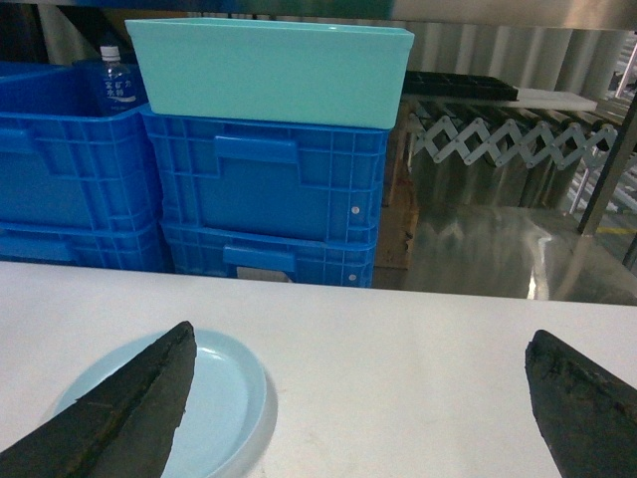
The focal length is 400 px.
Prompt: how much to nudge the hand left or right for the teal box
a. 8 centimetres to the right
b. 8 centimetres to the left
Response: b

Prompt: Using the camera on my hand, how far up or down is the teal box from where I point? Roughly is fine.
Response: 2 centimetres up

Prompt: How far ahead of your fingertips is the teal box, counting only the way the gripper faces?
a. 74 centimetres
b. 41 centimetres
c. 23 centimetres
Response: b

